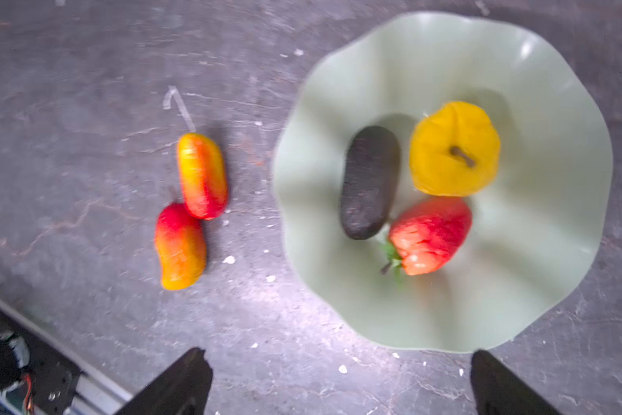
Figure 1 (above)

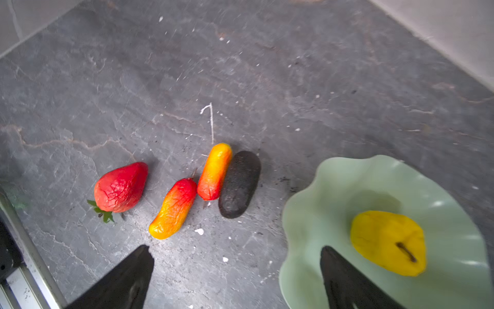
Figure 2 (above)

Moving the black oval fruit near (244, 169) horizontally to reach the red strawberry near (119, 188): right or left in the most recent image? Left.
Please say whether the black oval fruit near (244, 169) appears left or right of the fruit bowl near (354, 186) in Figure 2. Left.
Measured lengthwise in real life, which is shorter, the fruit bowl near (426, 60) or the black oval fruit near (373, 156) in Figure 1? The black oval fruit.
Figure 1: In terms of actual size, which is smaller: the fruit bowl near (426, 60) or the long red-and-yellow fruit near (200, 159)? The long red-and-yellow fruit.
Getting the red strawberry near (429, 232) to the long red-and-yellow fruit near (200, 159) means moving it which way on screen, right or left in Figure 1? Left.
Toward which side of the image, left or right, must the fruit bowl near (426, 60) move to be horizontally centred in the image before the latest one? Left.
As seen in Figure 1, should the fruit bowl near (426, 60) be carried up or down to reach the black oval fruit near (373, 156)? Down.
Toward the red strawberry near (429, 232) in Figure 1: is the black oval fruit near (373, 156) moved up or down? Down.
